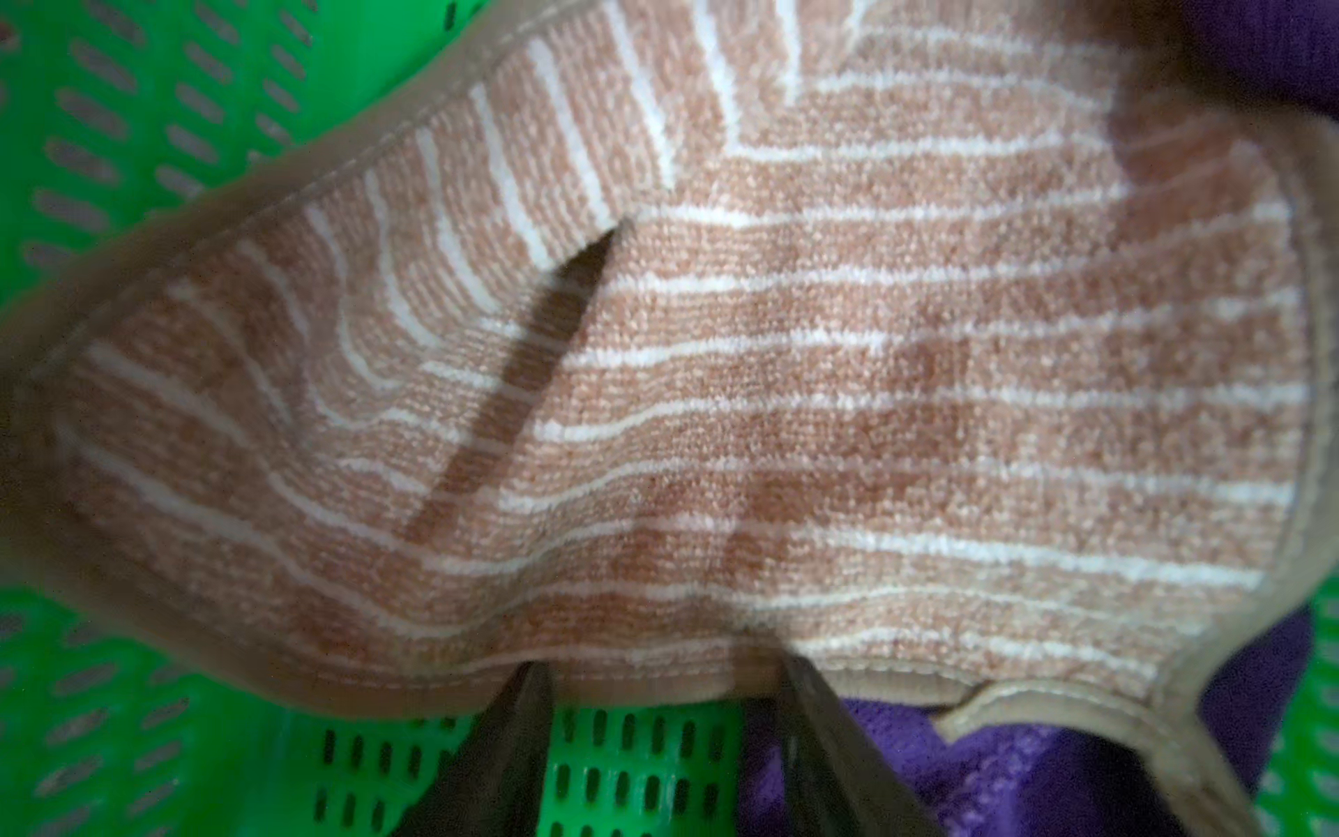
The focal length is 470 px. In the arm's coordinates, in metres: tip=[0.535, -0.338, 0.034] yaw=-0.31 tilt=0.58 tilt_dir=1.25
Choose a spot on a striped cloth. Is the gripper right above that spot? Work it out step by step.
Striped cloth: at (797, 329)
Spot straight below the gripper: (665, 680)
Error right in the picture ≈ 0.025 m
Error up in the picture ≈ 0.064 m
Picture right, in the arm's axes = (cos(yaw), sin(yaw)) = (cos(-0.31), sin(-0.31)) = (0.952, -0.305)
Picture up, in the arm's axes = (-sin(yaw), cos(yaw)) = (0.305, 0.952)
Move = error right × picture right + error up × picture up = 0.025 × (0.952, -0.305) + 0.064 × (0.305, 0.952) = (0.043, 0.053) m
Target = tip + move = (0.535, -0.338) + (0.043, 0.053) = (0.578, -0.285) m
Length of the move = √(0.043² + 0.053²) = 0.068 m
Lined up (within 0.02 m)? 0.068 ≥ 0.02, so no
